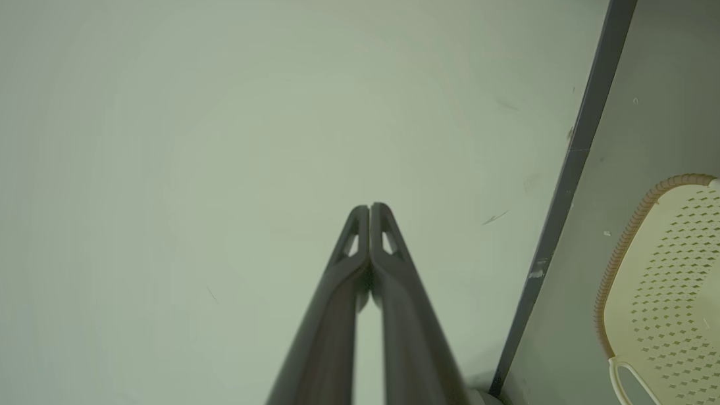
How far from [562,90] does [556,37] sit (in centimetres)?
9.2

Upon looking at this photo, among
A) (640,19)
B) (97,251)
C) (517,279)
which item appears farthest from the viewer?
(517,279)

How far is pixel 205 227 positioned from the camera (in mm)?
620

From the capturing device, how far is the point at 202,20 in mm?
418

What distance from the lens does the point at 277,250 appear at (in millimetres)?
683

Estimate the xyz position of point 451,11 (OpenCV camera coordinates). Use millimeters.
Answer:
(127, -264, 450)

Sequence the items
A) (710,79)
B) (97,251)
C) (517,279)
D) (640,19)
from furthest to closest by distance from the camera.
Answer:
1. (517,279)
2. (97,251)
3. (640,19)
4. (710,79)

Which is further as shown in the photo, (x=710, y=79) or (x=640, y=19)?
(x=640, y=19)

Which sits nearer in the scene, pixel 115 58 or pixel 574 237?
pixel 115 58

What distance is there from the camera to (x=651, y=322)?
0.43m

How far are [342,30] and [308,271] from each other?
1.600ft

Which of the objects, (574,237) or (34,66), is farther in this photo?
(574,237)

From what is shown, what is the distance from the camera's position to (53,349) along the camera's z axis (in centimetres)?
76.9

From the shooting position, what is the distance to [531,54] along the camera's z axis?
0.50 metres

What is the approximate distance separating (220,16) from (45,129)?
32.2 centimetres

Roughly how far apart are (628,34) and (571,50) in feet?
0.29

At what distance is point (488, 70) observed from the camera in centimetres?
50.7

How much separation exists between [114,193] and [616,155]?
0.86 m

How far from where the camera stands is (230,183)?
57.3cm

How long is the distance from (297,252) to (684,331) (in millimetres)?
629

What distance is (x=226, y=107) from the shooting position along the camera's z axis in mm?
492

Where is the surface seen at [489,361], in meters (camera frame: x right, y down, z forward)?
(0.437, 0.536, 1.101)

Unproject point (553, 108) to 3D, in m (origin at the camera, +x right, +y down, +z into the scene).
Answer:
(0.332, -0.162, 0.560)
